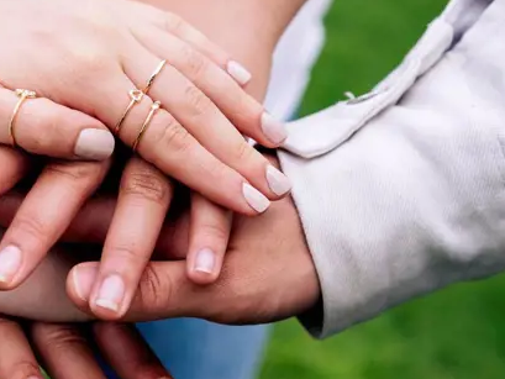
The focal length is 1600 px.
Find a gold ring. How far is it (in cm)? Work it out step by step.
Pixel: (16, 110)
Endpoints: (11, 145), (25, 90)
Size in the image = √((25 − 11)² + (145 − 90)²) = 57 px
Real size ≈ 2.2 cm
Depth = focal length × real size / size in the image = 1600 × 2.2 / 57 = 61.8 cm
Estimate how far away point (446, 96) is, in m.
0.638
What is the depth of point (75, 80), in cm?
63.3
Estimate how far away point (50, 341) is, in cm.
65.4
